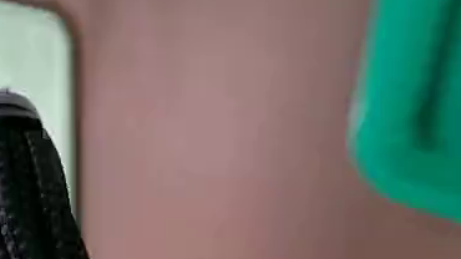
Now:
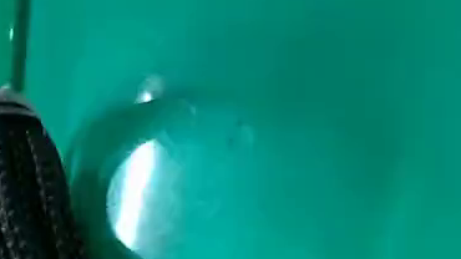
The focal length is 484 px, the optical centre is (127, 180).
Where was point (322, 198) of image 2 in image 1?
out of view
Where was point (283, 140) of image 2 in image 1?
out of view
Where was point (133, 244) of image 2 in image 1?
out of view
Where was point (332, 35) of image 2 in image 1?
out of view
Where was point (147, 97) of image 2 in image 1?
out of view
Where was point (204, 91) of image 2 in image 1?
out of view
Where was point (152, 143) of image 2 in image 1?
out of view
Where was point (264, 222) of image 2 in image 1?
out of view
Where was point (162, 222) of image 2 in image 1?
out of view
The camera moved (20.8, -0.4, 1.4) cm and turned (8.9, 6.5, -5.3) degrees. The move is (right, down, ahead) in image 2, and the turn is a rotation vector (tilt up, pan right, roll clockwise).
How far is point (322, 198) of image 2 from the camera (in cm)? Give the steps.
Match in image 1: out of view, so can't triangulate
Depth by eye ≈ 16.1 cm
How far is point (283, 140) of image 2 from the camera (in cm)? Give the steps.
Match in image 1: out of view, so can't triangulate
Depth by eye ≈ 16.8 cm
